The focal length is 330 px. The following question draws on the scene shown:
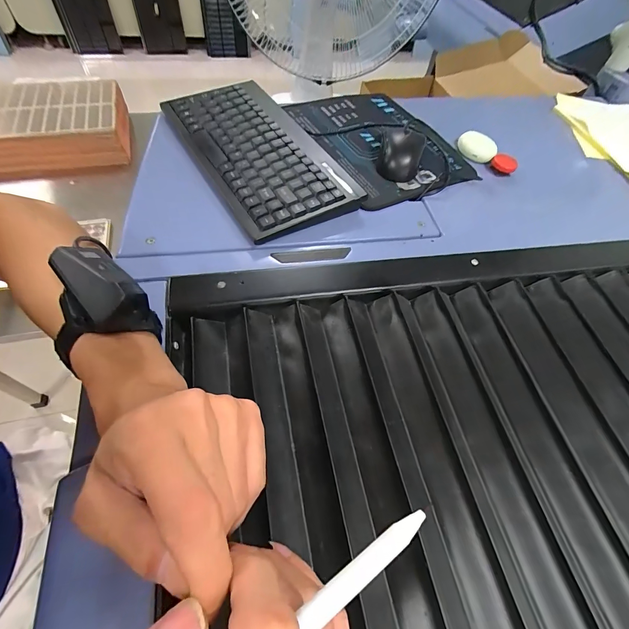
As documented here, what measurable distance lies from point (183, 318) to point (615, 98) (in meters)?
0.890

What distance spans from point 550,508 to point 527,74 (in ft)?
4.866

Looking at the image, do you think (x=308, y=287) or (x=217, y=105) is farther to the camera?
(x=217, y=105)

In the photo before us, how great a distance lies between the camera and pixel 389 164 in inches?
17.28

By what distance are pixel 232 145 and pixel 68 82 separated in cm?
74.0

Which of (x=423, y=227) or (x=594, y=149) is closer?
(x=423, y=227)

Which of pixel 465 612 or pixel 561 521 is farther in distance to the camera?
pixel 561 521

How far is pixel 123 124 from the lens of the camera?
856 millimetres

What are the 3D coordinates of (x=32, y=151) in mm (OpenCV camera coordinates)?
(-676, -390, 769)

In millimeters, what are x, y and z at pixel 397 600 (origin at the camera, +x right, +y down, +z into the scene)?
(54, 185, 212)

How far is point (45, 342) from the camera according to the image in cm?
105.8

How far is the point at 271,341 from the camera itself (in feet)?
1.010

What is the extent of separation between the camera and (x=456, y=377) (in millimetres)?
313

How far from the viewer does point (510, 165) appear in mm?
527

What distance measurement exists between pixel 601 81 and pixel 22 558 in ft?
3.890

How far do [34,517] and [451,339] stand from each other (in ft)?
1.654

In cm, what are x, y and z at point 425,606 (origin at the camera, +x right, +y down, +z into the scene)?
(7.3, 19.1, 21.5)

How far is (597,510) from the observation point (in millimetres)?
262

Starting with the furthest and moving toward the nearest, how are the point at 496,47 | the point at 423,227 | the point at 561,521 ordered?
the point at 496,47, the point at 423,227, the point at 561,521

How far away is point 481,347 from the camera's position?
1.087 feet

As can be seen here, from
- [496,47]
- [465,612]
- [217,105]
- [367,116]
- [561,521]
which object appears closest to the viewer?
[465,612]

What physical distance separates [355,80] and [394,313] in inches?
32.35

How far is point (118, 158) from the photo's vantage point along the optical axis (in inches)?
31.90
